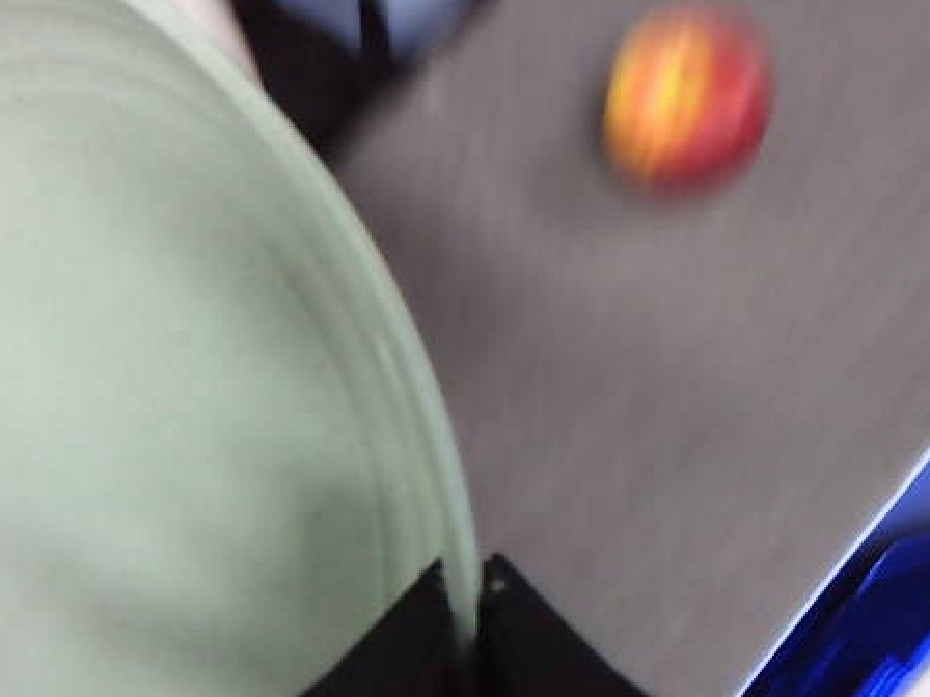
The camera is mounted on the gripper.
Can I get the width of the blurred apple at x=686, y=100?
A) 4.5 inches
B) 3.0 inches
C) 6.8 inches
B
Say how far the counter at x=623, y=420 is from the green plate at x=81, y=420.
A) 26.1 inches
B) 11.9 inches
B
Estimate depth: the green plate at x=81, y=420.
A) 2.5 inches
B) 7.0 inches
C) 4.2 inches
B
